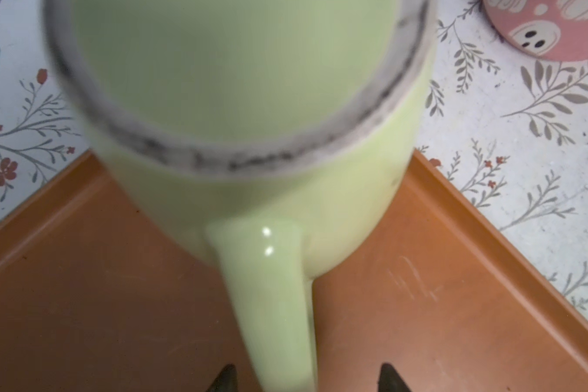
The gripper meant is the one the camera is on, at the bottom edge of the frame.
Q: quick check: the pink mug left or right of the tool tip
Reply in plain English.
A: Easy: right.
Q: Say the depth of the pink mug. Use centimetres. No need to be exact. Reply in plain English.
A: Approximately 13 centimeters.
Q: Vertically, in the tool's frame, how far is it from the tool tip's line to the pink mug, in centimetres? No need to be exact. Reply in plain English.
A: 11 centimeters up in the tool frame.
